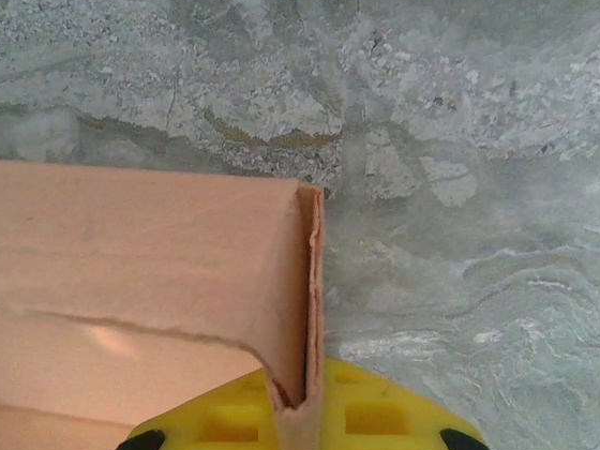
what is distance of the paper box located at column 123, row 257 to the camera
roughly 3.2 in

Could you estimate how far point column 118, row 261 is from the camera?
roughly 3.1 in

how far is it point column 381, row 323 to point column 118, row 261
roughly 3.2 in

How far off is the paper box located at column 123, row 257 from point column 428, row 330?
roughly 3.5 in

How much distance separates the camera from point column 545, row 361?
roughly 4.8 in

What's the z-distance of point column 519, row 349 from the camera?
roughly 4.9 in

